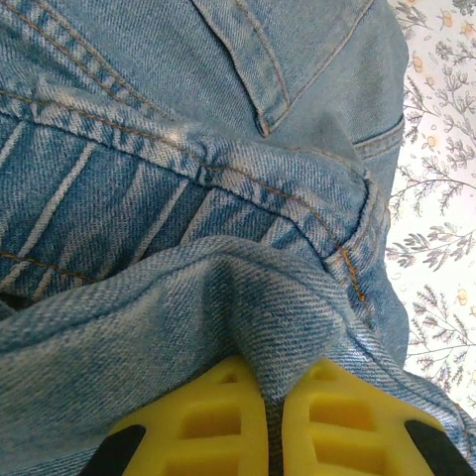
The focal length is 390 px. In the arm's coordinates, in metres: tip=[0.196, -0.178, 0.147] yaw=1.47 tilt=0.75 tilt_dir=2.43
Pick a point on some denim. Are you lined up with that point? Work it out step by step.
Denim: pixel (194, 168)
Spot straight below the gripper: (157, 333)
Gap right in the picture: about -0.012 m, after correcting for the viewing angle (in raw pixels, the point is right of the landing spot)
Gap up in the picture: about 0.060 m
Picture right, in the arm's axes = (cos(yaw), sin(yaw)) = (cos(1.47), sin(1.47)) = (0.101, 0.995)
Picture up, in the arm's axes = (-sin(yaw), cos(yaw)) = (-0.995, 0.101)
Move = gap right * picture right + gap up * picture up = -0.012 * (0.101, 0.995) + 0.060 * (-0.995, 0.101) = (-0.061, -0.006) m
Goal = tip + move = (0.196, -0.178) + (-0.061, -0.006) = (0.135, -0.184) m
Length of the move = sqrt((-0.061)^2 + (-0.006)^2) = 0.061 m
Lined up (within 0.02 m)? 0.061 >= 0.02, so no
